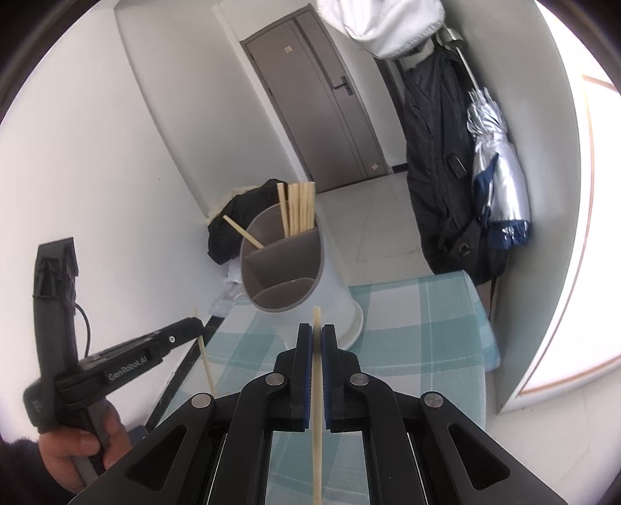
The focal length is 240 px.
**which is deeper the spot at (139,363) or the spot at (274,174)**
spot at (274,174)

**Tell me: the spot at (309,110) or the spot at (372,244), which is nearer the camera?**
spot at (372,244)

**Quick one: depth of the spot at (225,212)? [feet]**
4

**Let me know the depth of the spot at (222,74). [feet]**
5

**Can you measure the spot at (139,363) to the spot at (372,244)? [feet]**
4

**Estimate the distance that separates the spot at (428,115) and the spot at (222,74). [feet]**
7

